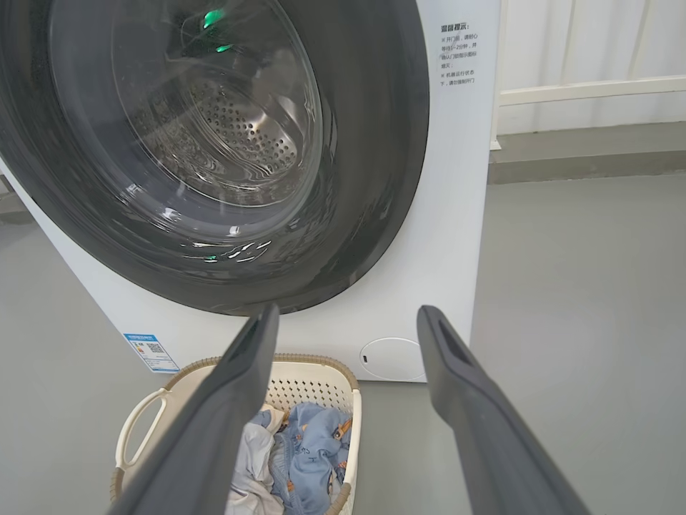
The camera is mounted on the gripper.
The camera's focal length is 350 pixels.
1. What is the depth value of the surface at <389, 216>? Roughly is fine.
Around 318 millimeters.
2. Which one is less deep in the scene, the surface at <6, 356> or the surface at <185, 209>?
Pretty sure it's the surface at <185, 209>.
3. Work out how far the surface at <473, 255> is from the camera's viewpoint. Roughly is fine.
It's 380 millimeters away.
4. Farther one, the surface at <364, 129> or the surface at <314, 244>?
It would be the surface at <314, 244>.
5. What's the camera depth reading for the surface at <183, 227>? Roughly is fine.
The surface at <183, 227> sits about 421 millimeters away.
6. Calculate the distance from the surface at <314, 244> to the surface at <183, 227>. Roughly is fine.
Looks like 179 millimeters.
